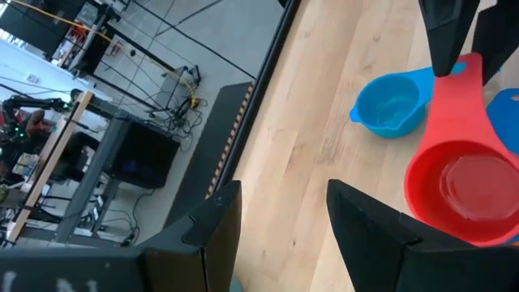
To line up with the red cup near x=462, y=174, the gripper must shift right.
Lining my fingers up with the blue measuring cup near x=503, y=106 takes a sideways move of 0.187 m right.
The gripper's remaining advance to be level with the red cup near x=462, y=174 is 0.083 m.
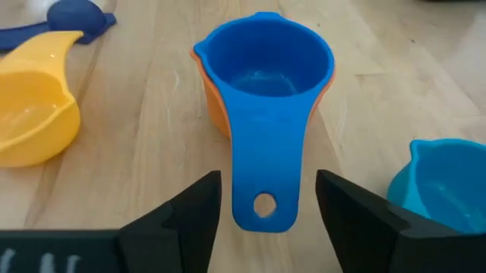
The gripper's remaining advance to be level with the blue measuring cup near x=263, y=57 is 0.095 m.
